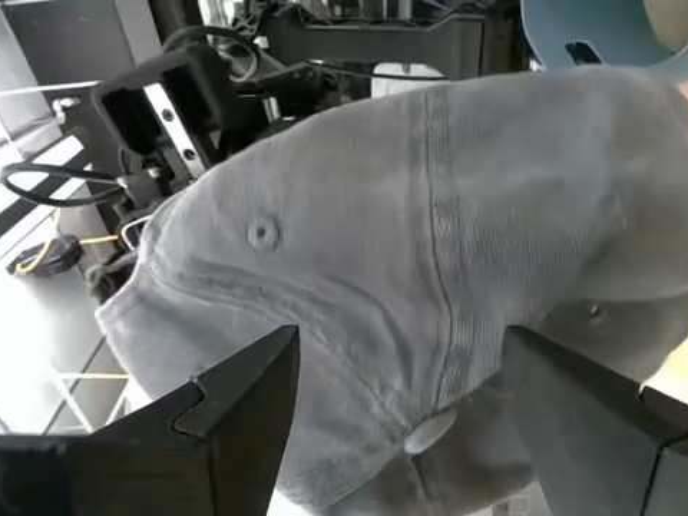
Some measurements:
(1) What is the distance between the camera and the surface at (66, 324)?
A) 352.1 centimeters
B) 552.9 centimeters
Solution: A)
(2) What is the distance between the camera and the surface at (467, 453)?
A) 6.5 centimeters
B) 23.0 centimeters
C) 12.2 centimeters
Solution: C)
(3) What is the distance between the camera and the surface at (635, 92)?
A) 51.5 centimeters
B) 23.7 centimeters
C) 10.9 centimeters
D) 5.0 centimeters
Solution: C)
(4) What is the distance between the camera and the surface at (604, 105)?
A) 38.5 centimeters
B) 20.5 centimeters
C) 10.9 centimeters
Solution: C)
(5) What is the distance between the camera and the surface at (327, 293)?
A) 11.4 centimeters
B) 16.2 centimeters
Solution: A)
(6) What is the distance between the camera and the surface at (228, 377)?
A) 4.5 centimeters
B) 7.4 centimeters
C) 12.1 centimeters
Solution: B)
